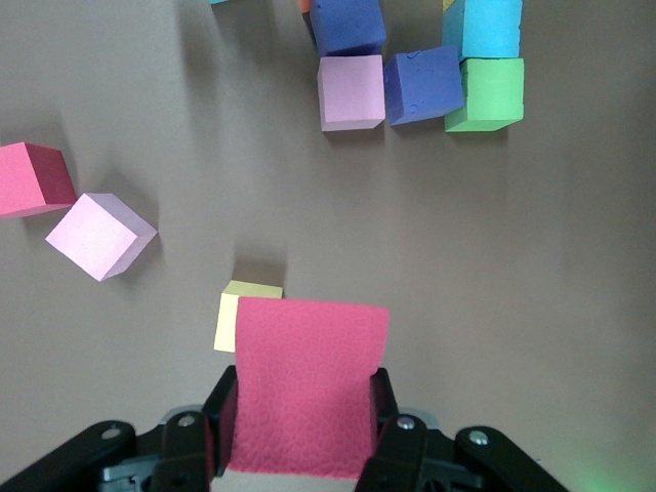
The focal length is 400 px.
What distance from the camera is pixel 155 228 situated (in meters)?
0.44

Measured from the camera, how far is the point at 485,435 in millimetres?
107

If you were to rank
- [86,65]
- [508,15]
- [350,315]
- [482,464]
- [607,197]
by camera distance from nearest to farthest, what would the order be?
[482,464]
[350,315]
[508,15]
[86,65]
[607,197]

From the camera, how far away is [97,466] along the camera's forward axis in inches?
3.80

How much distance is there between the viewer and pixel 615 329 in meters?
0.51

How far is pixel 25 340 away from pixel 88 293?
90 mm

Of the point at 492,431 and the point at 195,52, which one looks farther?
the point at 195,52

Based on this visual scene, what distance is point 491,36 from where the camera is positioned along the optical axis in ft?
1.27

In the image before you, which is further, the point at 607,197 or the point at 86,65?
the point at 607,197

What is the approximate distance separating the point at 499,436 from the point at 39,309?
501 mm

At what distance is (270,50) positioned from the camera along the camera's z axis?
0.43m

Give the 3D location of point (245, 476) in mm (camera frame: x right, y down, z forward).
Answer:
(-107, 283, 495)

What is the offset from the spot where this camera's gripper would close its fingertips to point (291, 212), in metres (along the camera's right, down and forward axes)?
(-0.035, -0.105, 0.289)

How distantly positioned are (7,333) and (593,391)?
0.72m

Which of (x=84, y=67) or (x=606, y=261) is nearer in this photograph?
(x=84, y=67)

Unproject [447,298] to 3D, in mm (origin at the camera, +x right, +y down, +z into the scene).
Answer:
(142, 59, 485)

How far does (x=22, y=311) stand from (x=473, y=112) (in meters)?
0.53

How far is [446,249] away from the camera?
476mm

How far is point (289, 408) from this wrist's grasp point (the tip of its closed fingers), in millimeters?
23

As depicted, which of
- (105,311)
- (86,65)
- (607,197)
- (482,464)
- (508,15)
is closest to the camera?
(482,464)

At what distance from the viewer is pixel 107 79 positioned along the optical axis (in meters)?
0.41

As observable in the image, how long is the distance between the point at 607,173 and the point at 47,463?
578mm

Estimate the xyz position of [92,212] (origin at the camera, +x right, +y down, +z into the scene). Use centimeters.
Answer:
(-22.7, -3.6, 37.6)

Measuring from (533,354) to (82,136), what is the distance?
1.936 ft

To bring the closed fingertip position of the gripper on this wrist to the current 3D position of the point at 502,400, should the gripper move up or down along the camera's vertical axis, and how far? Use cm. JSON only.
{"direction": "down", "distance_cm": 13.2}

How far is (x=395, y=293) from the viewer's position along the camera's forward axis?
0.48 metres

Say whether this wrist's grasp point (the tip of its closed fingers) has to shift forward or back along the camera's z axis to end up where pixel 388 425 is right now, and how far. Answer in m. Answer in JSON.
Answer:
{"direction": "back", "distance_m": 0.048}
